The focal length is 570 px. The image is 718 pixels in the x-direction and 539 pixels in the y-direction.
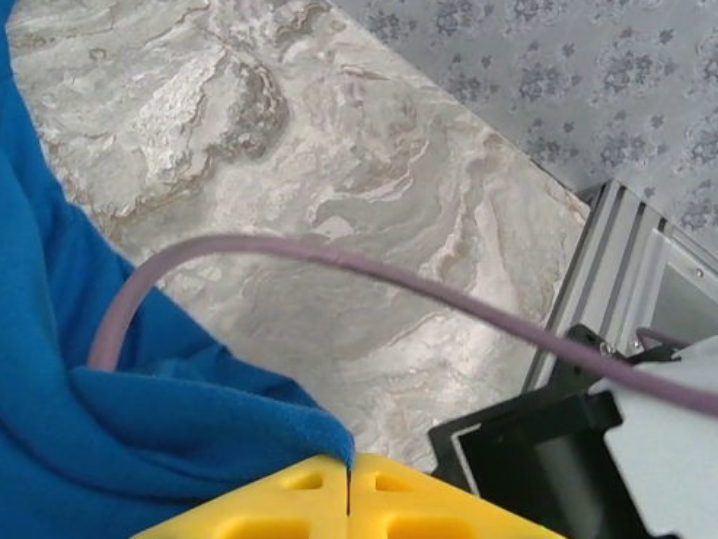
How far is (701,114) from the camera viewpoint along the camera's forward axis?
55.8cm

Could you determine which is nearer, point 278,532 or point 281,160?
point 278,532

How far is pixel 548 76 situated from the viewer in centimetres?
60.5

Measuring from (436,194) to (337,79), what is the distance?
0.145 m

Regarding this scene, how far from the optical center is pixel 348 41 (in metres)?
0.573

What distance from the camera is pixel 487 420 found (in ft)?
0.714

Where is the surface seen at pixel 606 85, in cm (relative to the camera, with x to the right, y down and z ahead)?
(25.0, -18.6, 58.4)

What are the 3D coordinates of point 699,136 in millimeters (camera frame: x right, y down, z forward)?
(337, -132, 573)

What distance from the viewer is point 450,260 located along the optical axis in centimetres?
49.9

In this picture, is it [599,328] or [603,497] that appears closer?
[603,497]

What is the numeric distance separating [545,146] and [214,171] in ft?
1.304

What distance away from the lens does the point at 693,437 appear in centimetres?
17.6

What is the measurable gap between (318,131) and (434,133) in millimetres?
125

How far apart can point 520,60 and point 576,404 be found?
500 millimetres

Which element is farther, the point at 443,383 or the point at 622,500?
the point at 443,383

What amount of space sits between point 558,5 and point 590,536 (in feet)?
1.675

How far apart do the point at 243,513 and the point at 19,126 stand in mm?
397

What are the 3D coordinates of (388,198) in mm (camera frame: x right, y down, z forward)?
(25, -62, 501)

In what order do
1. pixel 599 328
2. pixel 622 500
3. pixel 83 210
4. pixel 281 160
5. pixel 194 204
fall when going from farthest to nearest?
pixel 599 328
pixel 281 160
pixel 194 204
pixel 83 210
pixel 622 500

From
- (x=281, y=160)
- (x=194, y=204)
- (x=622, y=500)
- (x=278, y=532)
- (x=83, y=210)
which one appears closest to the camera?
(x=278, y=532)

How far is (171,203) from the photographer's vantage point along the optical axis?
16.35 inches

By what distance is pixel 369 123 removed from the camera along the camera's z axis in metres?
0.533

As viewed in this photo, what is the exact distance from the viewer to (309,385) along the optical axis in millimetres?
396
